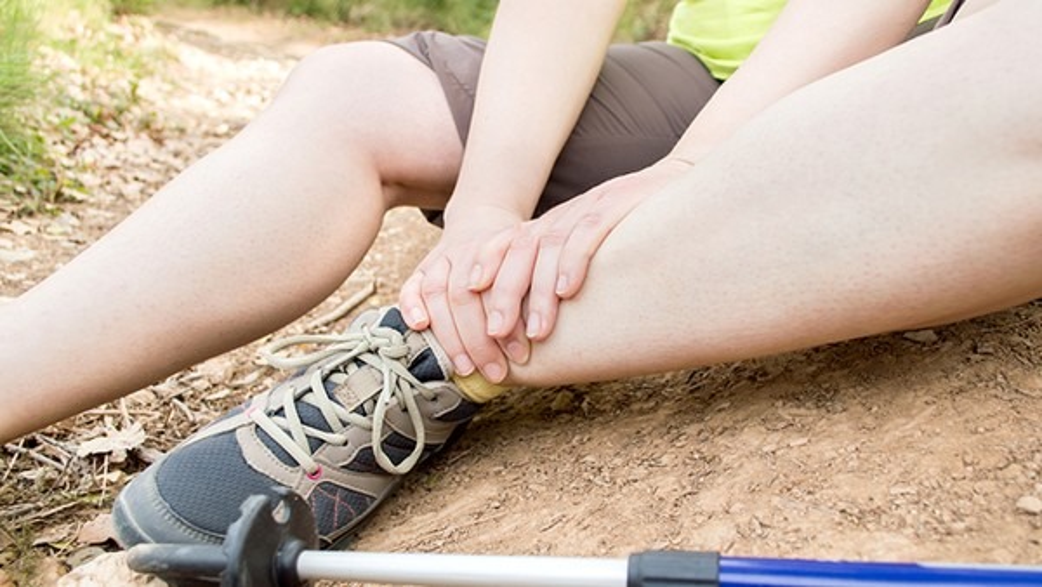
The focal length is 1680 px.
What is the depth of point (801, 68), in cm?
115.3
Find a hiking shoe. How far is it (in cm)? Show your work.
Location: (308, 436)
Endpoints: (117, 530), (447, 367)
Size in pixels = √((447 - 117)² + (530 - 367)²) = 368 px
Actual size ≈ 24.0 cm
Distance = focal length · actual size / size in pixels = 1680 · 24.0 / 368 = 109.6 cm
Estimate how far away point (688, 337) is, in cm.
103.5
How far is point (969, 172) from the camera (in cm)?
93.0
